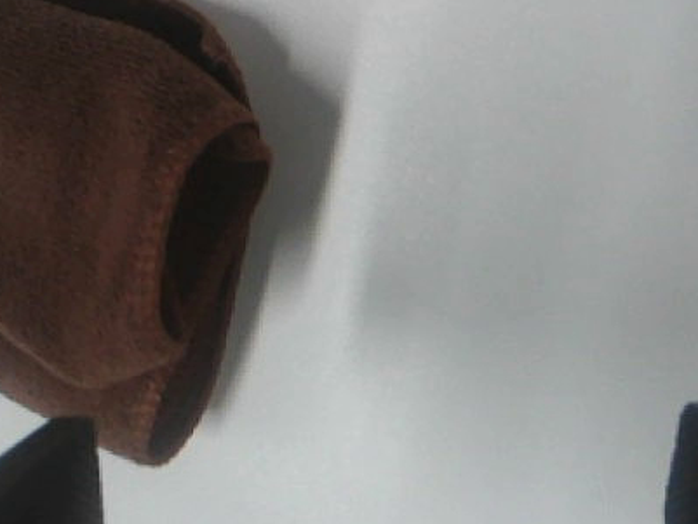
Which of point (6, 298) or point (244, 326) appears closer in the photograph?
point (6, 298)

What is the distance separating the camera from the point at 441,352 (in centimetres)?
18.9

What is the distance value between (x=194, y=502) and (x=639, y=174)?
5.06 inches

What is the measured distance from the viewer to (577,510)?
18.6 cm

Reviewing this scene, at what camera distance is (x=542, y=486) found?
0.187 metres

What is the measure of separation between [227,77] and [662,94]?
8.7 cm

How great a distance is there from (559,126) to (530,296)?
36 mm

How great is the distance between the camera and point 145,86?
0.507ft

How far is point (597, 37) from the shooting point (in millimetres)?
169

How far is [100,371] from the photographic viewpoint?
167 millimetres

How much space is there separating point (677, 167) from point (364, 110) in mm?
65

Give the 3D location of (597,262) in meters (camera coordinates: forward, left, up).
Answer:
(0.176, -0.051, 0.000)

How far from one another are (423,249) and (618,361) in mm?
46

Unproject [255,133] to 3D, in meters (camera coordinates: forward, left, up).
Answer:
(0.162, 0.017, 0.024)

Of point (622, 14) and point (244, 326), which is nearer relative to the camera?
point (622, 14)

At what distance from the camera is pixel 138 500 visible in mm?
219

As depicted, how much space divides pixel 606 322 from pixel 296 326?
0.223 feet

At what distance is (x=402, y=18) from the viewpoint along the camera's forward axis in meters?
0.180

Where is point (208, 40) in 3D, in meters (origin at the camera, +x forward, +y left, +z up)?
(0.182, 0.029, 0.046)

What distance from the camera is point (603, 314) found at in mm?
177
